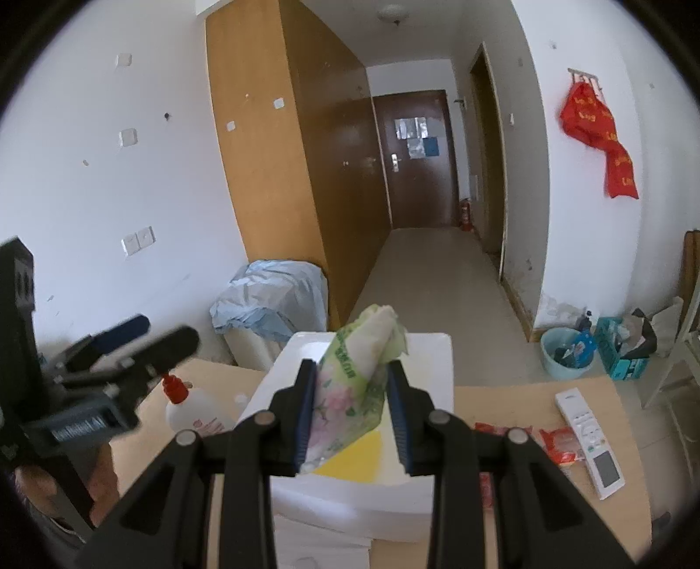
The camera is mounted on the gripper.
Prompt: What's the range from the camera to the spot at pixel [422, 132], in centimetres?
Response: Around 306.7 centimetres.

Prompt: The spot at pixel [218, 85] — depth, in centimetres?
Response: Around 114.5 centimetres.

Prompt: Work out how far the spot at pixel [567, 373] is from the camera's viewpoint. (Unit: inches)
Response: Around 38.8 inches.

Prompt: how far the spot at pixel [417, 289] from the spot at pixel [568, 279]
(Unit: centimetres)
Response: Around 127.3 centimetres.

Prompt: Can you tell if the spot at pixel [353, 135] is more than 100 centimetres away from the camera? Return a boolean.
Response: True

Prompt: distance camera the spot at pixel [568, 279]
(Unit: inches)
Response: Around 43.9 inches.

